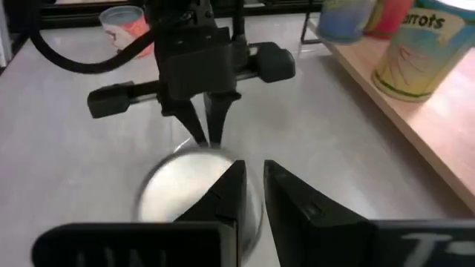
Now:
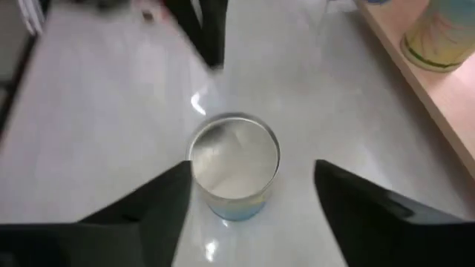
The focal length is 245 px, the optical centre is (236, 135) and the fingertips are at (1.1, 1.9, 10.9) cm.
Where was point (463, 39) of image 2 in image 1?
[429, 68]
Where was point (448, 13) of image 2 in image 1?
[410, 44]
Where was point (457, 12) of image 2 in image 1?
[419, 44]
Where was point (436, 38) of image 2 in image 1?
[404, 69]
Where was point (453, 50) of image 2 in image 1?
[422, 80]
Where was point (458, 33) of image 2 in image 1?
[423, 62]
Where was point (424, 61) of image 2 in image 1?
[396, 92]
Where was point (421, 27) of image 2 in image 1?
[388, 60]
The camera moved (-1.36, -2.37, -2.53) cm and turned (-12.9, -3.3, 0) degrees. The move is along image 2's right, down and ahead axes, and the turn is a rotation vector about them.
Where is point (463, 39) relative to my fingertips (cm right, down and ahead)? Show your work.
In image 1: (429, 68)
Lens distortion: small
With the camera's turn undone = (429, 68) rotated by (12.9, 3.3, 0) degrees = (474, -2)
Parallax in y = -2 − 39 = -41 px
Pixels from centre = -2 − 135 = -137 px
Depth = (focal length × move down − pixels from centre × move ahead) ÷ parallax = (245 × (-2.37) − (-137) × (-2.53)) ÷ (-41) = (-580.65 − 346.61) ÷ (-41) = -927.26 ÷ (-41) = 22.6 cm
Right of the camera ≈ 21.2 cm
Down from the camera ≈ -8.9 cm
Offset = (right, down, depth) − fingertips = (21.2, -8.9, 22.6) − (1.1, 1.9, 10.9) = (20.1, -10.8, 11.7) cm
Between the fingers? no
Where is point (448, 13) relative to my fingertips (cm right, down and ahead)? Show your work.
In image 1: (410, 44)
Lens distortion: small
With the camera's turn undone = (410, 44) rotated by (12.9, 3.3, 0) degrees = (456, -32)
Parallax in y = -32 − 13 = -45 px
Pixels from centre = -32 − 135 = -167 px
Depth = (focal length × move down − pixels from centre × move ahead) ÷ parallax = (245 × (-2.37) − (-167) × (-2.53)) ÷ (-45) = (-580.65 − 422.51) ÷ (-45) = -1003.16 ÷ (-45) = 22.3 cm
Right of the camera ≈ 19.6 cm
Down from the camera ≈ -11.3 cm
Offset = (right, down, depth) − fingertips = (19.6, -11.3, 22.3) − (1.1, 1.9, 10.9) = (18.5, -13.2, 11.4) cm
Between the fingers? no
